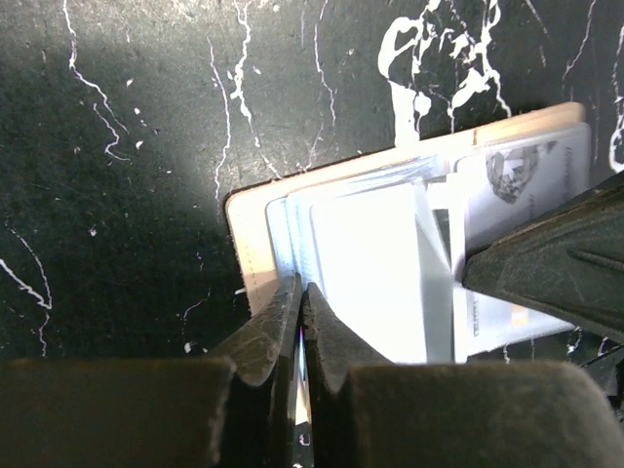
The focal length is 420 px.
Input: Find how much deeper the spot at 504,70 is than the spot at 19,177 in this image. I need it in cm. A rough figure will do.
Output: Approximately 6 cm.
Input: What distance separates the spot at 604,278 from the spot at 504,70, in cm? A rough figure will do.
Output: That's roughly 9 cm.
Input: which of the spot at 471,343 and the spot at 108,242 does the camera see from farther away
Output: The spot at 471,343.
Input: What's the depth to the spot at 604,278, in cm? A rough figure will do.
Output: Estimated at 14 cm.
